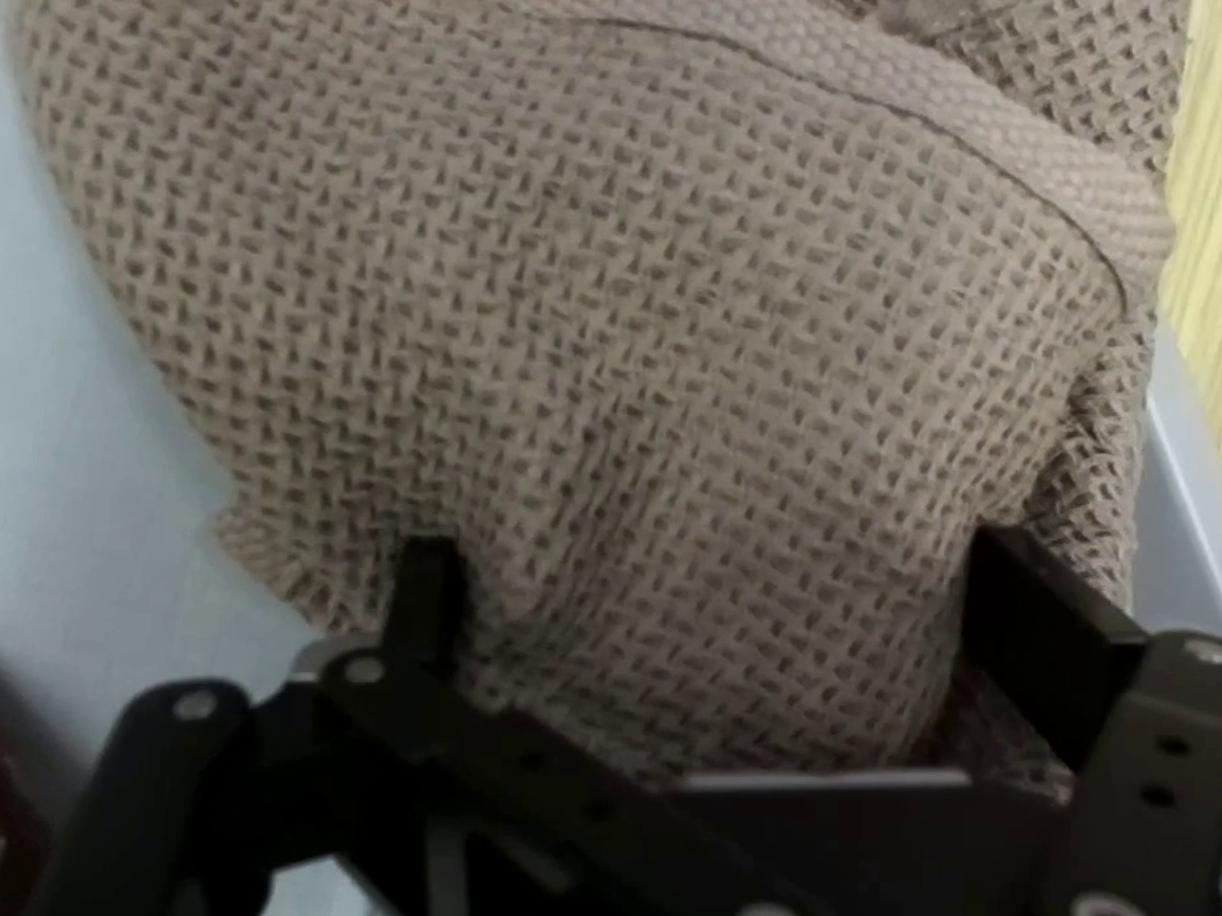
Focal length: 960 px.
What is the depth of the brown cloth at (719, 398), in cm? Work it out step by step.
Actual size ≈ 15.2 cm
Endpoints: (177, 398), (1143, 398)
Apparent size = 1143 - 177 = 966 px
Distance from the camera = focal length × actual size / apparent size = 960 × 15.2 / 966 = 15.1 cm
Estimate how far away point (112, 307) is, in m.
0.156
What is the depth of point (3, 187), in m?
0.152
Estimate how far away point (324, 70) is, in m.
0.145
